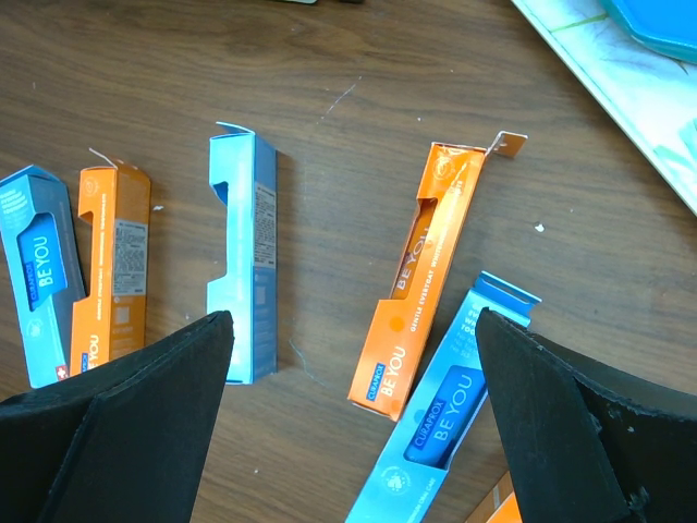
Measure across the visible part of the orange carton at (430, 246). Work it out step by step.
Physical size ~ 15.9 cm
Opposite edges: (359, 404), (476, 147)
Size in the image = sqrt((476 - 359)**2 + (404 - 147)**2) = 282 px
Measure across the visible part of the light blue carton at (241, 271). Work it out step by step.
Physical size ~ 16.3 cm
Opposite edges: (241, 127), (242, 382)
Size in the image = sqrt((242 - 241)**2 + (382 - 127)**2) = 255 px
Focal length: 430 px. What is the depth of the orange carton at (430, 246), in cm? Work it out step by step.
Distance from the camera = focal length * physical size / size in the image = 430 * 15.9 / 282 = 24.2 cm
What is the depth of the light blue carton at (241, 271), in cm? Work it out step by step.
Distance from the camera = focal length * physical size / size in the image = 430 * 16.3 / 255 = 27.5 cm
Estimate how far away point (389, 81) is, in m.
0.289
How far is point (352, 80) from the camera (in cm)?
29.6
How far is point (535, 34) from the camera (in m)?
0.267
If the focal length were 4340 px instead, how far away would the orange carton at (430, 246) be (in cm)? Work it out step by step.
Distance from the camera = focal length * physical size / size in the image = 4340 * 15.9 / 282 = 244.7 cm
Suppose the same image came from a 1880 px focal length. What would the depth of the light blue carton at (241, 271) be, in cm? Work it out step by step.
Distance from the camera = focal length * physical size / size in the image = 1880 * 16.3 / 255 = 120.2 cm
